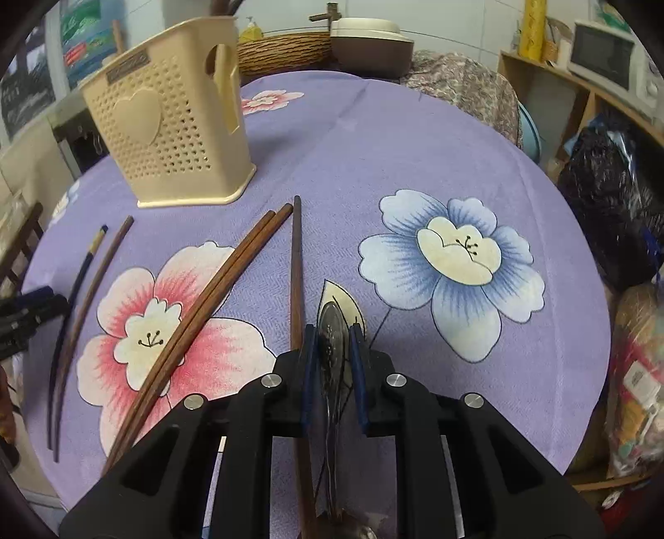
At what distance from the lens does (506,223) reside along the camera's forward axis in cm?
18.0

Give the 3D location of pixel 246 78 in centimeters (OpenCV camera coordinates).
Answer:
(-29.1, -64.4, 65.2)

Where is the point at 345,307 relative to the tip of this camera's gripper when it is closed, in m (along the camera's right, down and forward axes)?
(0.006, -0.015, 0.012)

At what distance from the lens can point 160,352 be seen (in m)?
0.12

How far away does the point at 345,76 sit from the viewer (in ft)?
1.54

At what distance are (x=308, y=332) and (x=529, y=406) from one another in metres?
0.13

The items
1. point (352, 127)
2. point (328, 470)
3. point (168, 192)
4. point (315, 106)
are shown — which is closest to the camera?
point (328, 470)

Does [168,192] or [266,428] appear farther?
[168,192]

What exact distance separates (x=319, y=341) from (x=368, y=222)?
9.5 centimetres

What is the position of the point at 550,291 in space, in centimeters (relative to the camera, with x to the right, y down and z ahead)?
(16.3, 1.7, 13.8)

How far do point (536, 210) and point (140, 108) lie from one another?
1.185 feet

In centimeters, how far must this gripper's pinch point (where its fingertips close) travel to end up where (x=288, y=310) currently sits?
3.1

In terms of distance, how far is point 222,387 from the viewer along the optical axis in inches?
4.46

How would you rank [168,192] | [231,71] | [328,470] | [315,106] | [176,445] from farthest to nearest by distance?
[315,106], [168,192], [231,71], [328,470], [176,445]

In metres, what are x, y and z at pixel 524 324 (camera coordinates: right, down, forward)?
(0.123, 0.036, 0.126)

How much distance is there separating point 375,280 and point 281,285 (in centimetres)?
5.6

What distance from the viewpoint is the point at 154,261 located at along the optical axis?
166mm

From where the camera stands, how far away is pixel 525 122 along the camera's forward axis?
24.35 inches

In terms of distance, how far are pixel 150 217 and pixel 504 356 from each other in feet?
1.00

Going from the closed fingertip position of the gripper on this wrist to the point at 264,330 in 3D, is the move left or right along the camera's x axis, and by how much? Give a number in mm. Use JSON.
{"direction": "left", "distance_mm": 38}

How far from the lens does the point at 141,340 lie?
0.13 m

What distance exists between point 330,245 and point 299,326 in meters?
0.06

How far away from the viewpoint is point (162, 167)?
17.2 centimetres

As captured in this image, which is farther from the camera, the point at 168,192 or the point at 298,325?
the point at 168,192

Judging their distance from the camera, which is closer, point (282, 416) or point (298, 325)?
point (282, 416)

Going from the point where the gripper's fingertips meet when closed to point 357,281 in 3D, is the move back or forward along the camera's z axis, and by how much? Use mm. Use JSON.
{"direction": "forward", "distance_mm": 22}

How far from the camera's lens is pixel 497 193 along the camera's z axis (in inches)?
8.07
